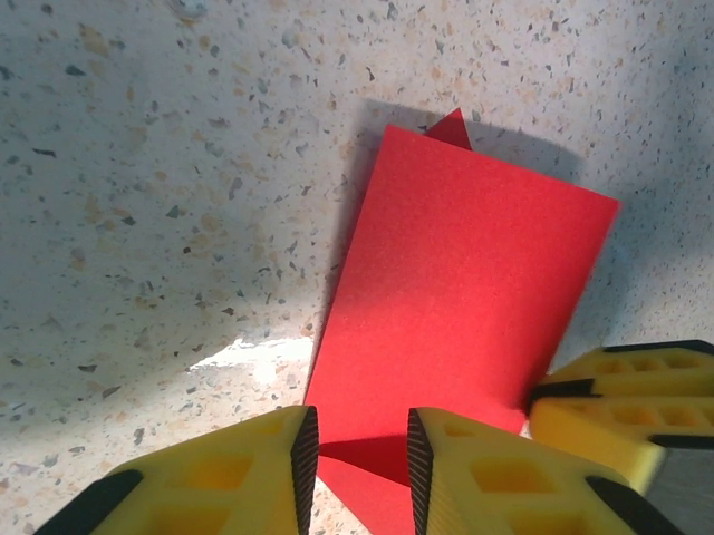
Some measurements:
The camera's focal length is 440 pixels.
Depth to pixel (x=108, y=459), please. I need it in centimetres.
9.9

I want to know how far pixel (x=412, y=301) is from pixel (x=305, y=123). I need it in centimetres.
5.8

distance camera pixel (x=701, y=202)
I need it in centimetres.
23.0

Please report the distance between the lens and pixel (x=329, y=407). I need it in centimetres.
12.9

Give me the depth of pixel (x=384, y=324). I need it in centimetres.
12.6

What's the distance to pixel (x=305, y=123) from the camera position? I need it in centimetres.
10.0

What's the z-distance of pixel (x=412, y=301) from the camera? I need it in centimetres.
12.7

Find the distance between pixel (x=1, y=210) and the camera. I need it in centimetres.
7.5

